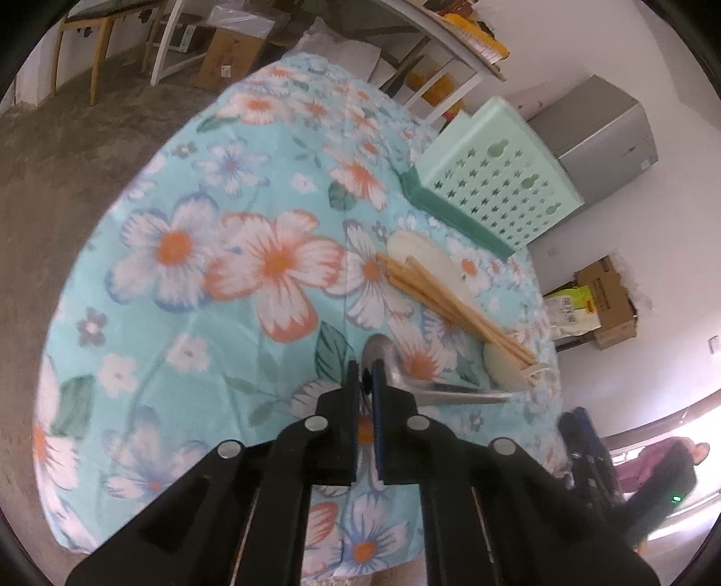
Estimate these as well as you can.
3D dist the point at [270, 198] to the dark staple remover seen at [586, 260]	No dark staple remover in view.
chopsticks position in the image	[455, 304]
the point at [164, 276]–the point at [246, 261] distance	1.6 inches.
